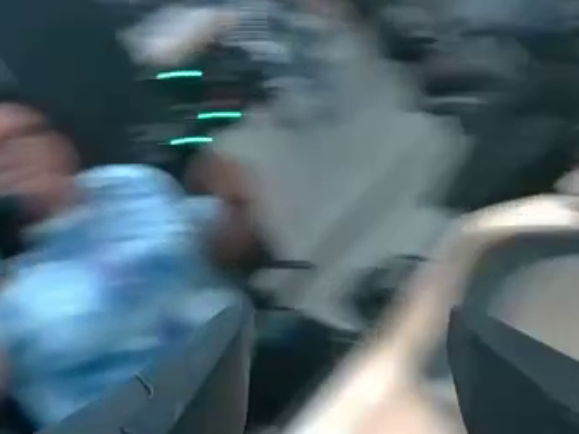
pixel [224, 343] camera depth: 8.5 centimetres
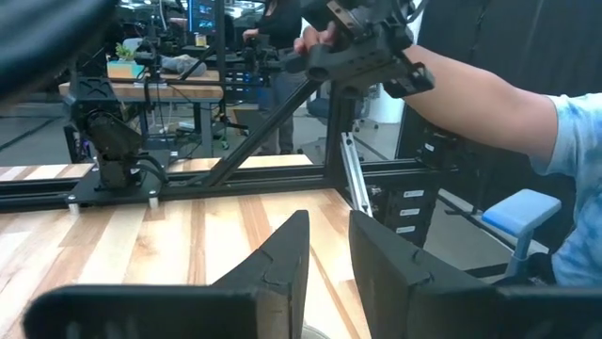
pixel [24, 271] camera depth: 33.2 centimetres
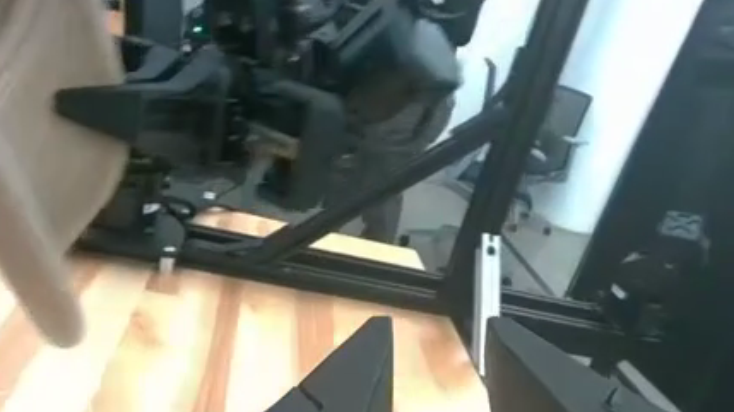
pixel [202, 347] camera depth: 44.9 centimetres
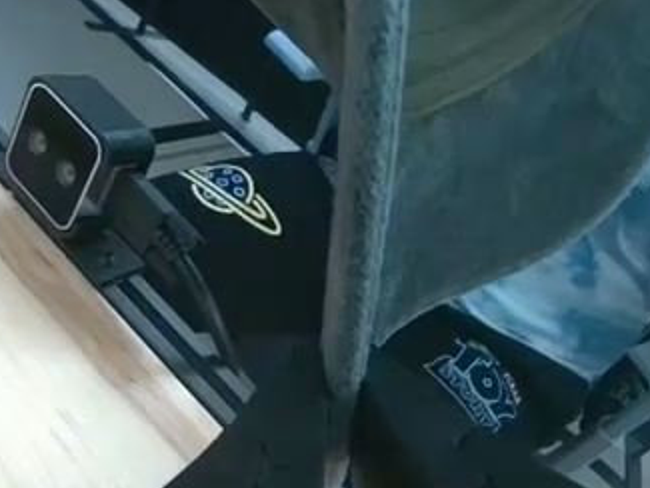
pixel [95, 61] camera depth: 210.4 centimetres
